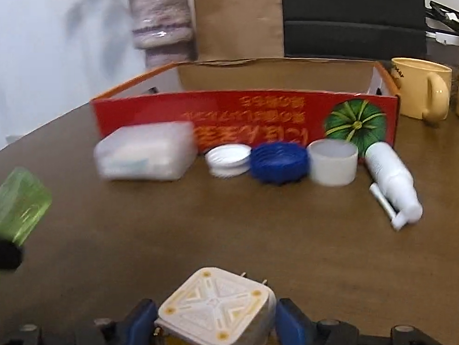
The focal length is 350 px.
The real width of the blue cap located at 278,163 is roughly 5.0cm.
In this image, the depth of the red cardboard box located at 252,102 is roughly 30.5cm.
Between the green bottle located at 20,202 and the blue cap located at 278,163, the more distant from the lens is the blue cap.
